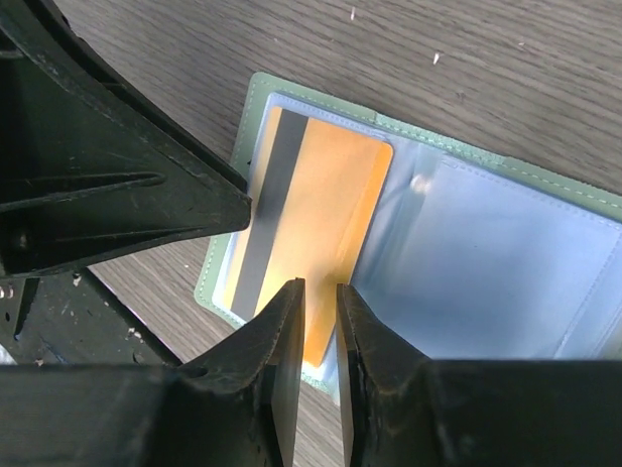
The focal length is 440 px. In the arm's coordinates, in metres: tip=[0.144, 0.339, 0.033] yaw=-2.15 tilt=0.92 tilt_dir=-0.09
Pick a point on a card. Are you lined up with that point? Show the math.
Card: pixel (321, 163)
Spot straight below the gripper: (334, 286)
Error right in the image ≈ -0.005 m
Error up in the image ≈ 0.044 m
Image right, in the arm's axes = (cos(yaw), sin(yaw)) = (cos(-2.15), sin(-2.15)) = (-0.547, -0.837)
Image up, in the arm's axes = (-sin(yaw), cos(yaw)) = (0.837, -0.547)
Move = error right × image right + error up × image up = -0.005 × (-0.547, -0.837) + 0.044 × (0.837, -0.547) = (0.040, -0.020) m
New position = tip + move = (0.144, 0.339) + (0.040, -0.020) = (0.184, 0.319) m
Length of the move = √(0.040² + (-0.020)²) = 0.045 m
Lined up (within 0.02 m)? 0.045 ≥ 0.02, so no
